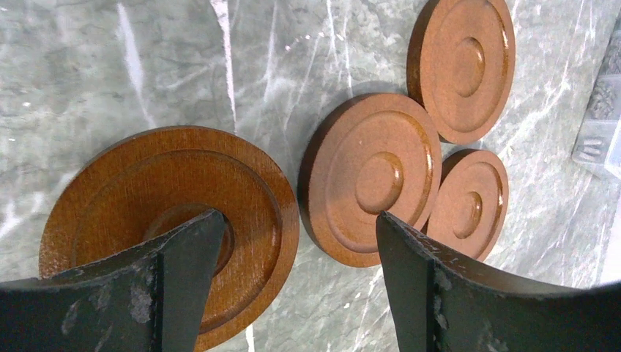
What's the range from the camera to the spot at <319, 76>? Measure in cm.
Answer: 17.1
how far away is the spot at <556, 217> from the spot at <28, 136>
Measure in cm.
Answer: 47.9
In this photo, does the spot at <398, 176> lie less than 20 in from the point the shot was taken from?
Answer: yep
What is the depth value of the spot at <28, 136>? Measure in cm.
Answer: 11.4
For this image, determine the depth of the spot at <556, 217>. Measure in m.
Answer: 0.374
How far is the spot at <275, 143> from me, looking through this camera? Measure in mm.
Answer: 166
